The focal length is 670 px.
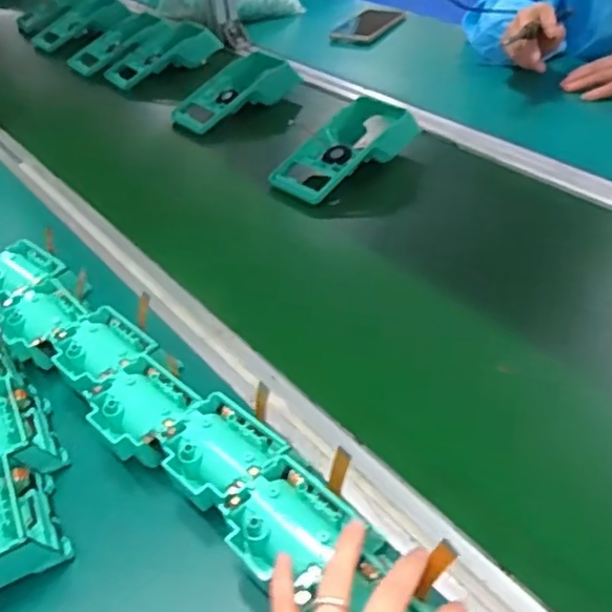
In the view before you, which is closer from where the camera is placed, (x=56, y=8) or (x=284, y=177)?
(x=284, y=177)

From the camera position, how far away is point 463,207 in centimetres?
77.2

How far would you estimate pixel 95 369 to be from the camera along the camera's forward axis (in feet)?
1.642

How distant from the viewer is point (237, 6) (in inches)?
46.52

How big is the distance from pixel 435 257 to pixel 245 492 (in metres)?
0.454

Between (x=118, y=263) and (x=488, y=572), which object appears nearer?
(x=488, y=572)

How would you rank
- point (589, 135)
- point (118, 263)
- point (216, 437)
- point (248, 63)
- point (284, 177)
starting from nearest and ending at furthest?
point (216, 437) → point (118, 263) → point (284, 177) → point (589, 135) → point (248, 63)

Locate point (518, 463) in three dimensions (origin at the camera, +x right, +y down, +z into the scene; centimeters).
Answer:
(23.7, 17.5, 74.5)

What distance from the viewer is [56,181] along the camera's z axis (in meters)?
0.819

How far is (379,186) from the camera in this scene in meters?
0.797

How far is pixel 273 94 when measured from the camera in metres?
0.948

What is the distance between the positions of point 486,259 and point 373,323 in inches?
5.85

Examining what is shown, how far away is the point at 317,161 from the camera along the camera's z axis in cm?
78.4

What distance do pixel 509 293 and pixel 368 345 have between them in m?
0.172

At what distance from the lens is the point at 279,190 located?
2.496 feet

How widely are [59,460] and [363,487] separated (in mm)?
218

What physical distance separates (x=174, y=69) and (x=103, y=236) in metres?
0.484

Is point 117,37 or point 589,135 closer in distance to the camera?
point 589,135

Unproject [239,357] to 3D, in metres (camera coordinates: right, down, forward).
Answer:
(-0.056, 0.043, 0.558)

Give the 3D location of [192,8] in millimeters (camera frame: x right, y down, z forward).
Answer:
(-200, -525, 1189)

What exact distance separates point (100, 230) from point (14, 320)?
174 mm

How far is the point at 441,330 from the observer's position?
783 millimetres

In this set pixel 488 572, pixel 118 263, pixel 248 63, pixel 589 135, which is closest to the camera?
pixel 488 572
